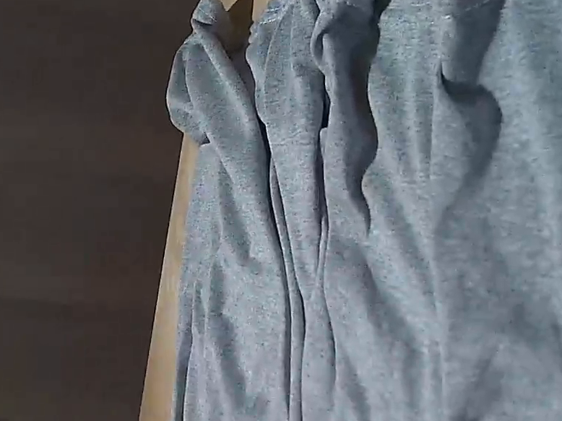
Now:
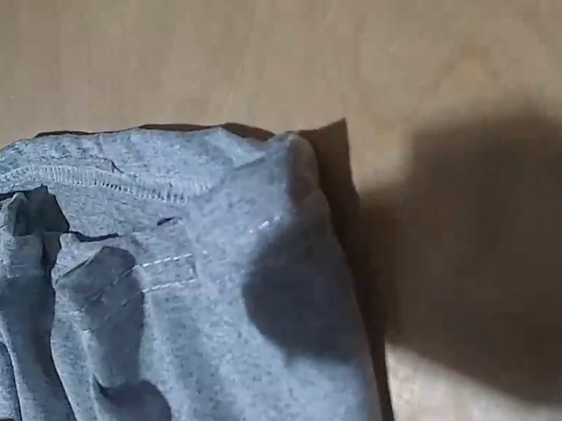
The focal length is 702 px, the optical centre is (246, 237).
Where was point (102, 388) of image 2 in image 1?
[445, 80]
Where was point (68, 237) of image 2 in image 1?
out of view
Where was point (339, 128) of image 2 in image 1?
out of view
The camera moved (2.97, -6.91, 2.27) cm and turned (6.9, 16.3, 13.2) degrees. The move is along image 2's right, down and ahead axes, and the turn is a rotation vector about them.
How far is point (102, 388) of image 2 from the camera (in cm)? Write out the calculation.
In image 1: (445, 80)
Lens distortion: small
Corrected for the turn = (445, 80) rotated by (-6.9, -16.3, -13.2) degrees = (211, 154)
Shift in y = 154 - 388 = -234 px
Pixels from centre = 154 - 237 = -83 px
Depth = (focal length * move down - pixels from centre * move ahead) / shift = (702 * (-6.91) - (-83) * 2.27) / (-234) = (-4850.82 - (-188.41)) / (-234) = -4662.41 / (-234) = 19.9 cm
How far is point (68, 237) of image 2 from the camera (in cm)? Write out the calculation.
In image 1: out of view, so can't triangulate
Depth by eye ~ 24.9 cm
